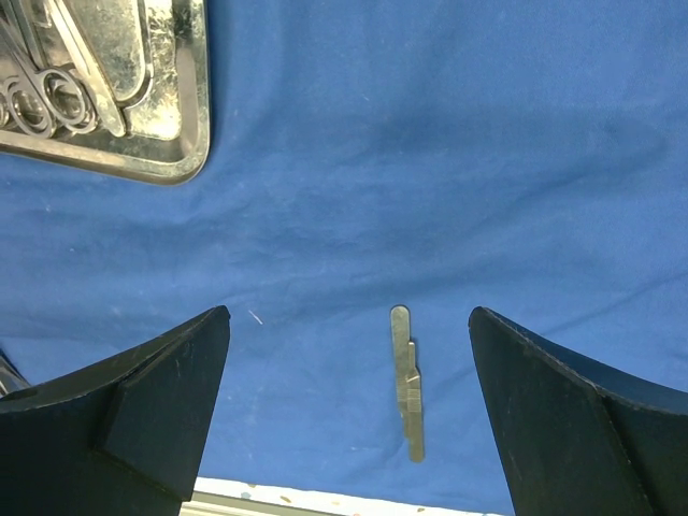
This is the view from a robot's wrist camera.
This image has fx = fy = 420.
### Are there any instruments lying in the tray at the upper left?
Yes, there are several instruments lying in the tray.

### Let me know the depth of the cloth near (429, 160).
8.1 in.

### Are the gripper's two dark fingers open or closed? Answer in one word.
Open

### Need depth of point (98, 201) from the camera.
10.1 in.

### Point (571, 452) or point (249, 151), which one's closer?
Point (571, 452).

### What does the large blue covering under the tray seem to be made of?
Woven fabric

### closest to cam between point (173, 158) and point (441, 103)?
Point (441, 103).

